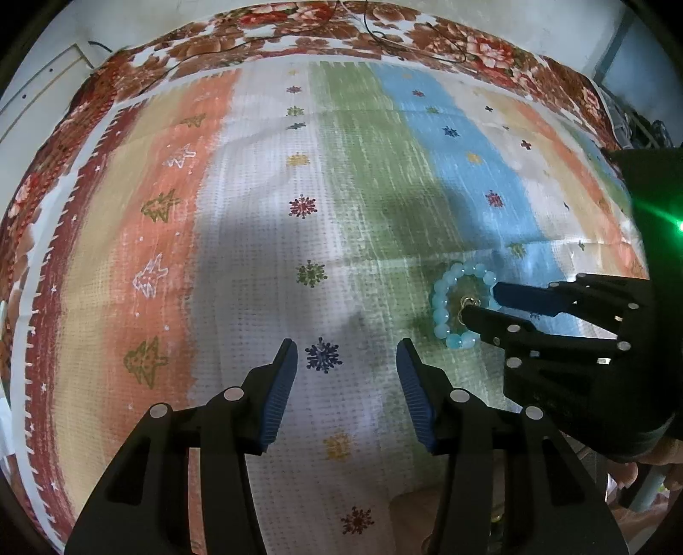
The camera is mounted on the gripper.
Operator: What's the depth to the spot at pixel (x=273, y=477)?
Robot: 122 millimeters
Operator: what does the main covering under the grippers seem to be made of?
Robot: woven fabric, maybe cotton
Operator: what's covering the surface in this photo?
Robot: a colorful striped cloth with small printed motifs lies over another cloth with a brown and red floral pattern.
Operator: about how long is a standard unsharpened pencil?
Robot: a standard unsharpened pencil is about 19 cm long, or roughly 7.5 inches.
Operator: How far is the striped cloth near (x=265, y=239) from the spot at pixel (x=273, y=477)?
Robot: 166 millimeters
Operator: how far away is the spot at pixel (x=530, y=112) from the spot at pixel (x=463, y=473)
Robot: 680 millimeters
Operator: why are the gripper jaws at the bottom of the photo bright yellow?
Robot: they aren't yellow, the jaws at the bottom are black with dark bluish inner faces.
